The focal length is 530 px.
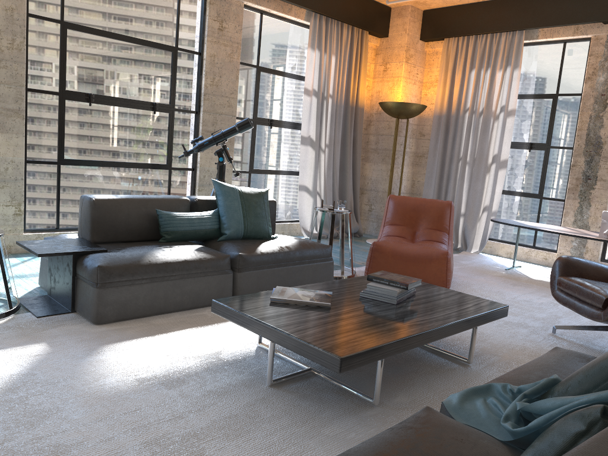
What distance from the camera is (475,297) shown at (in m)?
3.25

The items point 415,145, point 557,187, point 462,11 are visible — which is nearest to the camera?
point 557,187

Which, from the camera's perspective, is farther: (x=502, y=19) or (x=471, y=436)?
(x=502, y=19)

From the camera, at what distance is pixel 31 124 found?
4.66 m

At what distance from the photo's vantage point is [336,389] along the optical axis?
251 centimetres

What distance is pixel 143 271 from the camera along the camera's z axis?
323cm

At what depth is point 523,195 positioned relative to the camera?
6682 millimetres

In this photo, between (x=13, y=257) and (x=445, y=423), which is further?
(x=13, y=257)

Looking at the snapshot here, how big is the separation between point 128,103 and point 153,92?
0.30m

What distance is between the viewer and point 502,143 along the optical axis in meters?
6.58

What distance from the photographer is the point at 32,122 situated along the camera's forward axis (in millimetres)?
4655

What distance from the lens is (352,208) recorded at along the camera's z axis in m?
7.23

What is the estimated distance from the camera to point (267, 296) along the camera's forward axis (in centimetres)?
286

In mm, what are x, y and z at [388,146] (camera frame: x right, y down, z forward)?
(1190, -1156, 7459)

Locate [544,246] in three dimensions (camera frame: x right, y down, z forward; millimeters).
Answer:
(2984, 232, 6526)

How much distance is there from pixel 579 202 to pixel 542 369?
4.83 meters

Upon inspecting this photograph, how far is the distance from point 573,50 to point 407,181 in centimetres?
266

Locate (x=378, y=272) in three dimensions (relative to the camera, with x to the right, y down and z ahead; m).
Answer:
(0.45, 0.27, 3.17)

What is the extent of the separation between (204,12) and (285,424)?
15.6 ft

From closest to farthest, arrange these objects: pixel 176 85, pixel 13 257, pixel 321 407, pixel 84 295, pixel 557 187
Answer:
pixel 321 407 < pixel 84 295 < pixel 13 257 < pixel 176 85 < pixel 557 187

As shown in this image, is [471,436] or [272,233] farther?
[272,233]

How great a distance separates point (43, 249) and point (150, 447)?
5.78ft

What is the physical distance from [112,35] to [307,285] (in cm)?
339
